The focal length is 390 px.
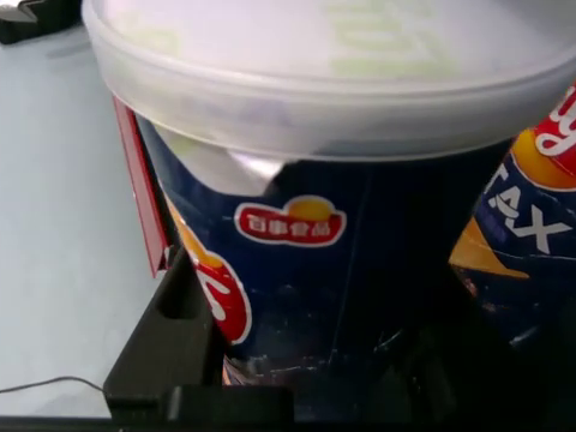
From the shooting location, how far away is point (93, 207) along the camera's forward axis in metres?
1.388

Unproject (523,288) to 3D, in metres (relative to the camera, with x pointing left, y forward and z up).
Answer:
(-0.097, 0.167, -0.030)

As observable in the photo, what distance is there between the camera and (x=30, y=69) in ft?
6.008

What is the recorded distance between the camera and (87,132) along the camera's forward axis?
5.198 ft

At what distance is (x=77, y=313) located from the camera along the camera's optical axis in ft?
3.857

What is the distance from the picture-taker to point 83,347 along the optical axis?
3.671 feet

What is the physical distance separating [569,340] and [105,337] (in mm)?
1181

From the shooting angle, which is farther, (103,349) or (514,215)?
(103,349)

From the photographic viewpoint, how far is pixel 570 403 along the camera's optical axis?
0.222 m

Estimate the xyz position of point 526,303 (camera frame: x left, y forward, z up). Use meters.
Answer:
(-0.102, 0.173, -0.037)

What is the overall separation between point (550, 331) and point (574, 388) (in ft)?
0.106

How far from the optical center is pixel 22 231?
133.4 centimetres

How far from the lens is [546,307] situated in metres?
0.172

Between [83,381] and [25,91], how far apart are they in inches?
54.12

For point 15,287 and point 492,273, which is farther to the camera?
point 15,287

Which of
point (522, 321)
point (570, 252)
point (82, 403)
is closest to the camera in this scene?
point (570, 252)

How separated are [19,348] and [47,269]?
258 mm

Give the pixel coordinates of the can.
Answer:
(367, 240)
